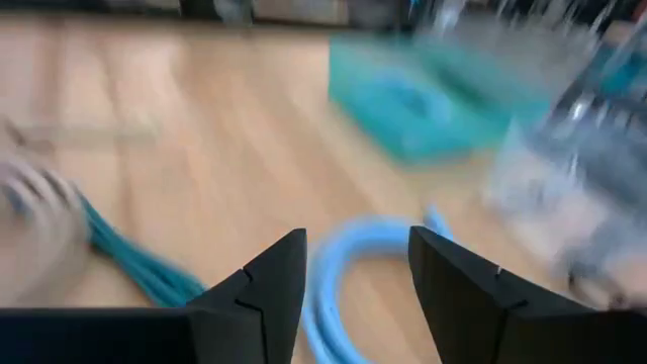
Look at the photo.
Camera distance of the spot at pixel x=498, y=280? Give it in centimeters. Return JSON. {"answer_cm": 6.8}
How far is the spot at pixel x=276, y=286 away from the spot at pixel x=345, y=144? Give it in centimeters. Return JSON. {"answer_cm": 31.4}
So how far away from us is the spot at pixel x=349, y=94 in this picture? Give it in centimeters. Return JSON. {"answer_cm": 42.3}
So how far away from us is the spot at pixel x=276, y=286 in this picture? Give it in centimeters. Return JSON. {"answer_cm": 6.7}
